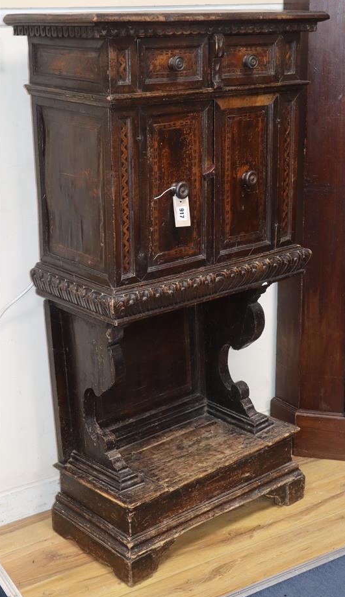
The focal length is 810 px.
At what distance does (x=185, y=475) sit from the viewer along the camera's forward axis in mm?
2569

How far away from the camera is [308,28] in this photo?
2407 millimetres

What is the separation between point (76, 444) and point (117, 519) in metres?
0.33

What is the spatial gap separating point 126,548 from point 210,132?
125 cm

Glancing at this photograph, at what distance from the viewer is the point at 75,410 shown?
2.64 metres

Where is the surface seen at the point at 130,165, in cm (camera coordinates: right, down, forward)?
(-11, -34, 210)

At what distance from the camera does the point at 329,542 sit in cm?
266

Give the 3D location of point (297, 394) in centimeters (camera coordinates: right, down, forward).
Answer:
(48, 37, 314)

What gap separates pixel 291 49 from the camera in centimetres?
240

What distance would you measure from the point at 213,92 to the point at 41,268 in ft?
2.40

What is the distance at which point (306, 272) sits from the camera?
300 centimetres

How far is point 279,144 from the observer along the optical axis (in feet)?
8.02

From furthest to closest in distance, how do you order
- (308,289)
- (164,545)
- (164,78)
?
(308,289), (164,545), (164,78)

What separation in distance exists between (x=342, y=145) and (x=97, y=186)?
1086 mm

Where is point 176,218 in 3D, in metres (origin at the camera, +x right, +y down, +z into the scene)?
(0.01, -0.22, 2.23)

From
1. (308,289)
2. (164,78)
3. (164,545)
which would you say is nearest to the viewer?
(164,78)

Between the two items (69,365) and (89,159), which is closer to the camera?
(89,159)

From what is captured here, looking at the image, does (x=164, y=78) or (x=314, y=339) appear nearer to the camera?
(x=164, y=78)

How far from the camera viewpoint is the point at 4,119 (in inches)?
96.4

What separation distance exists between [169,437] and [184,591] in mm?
549

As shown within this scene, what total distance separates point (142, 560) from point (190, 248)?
0.96 meters

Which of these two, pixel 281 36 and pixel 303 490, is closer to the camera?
pixel 281 36

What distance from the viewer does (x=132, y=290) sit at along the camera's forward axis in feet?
7.15
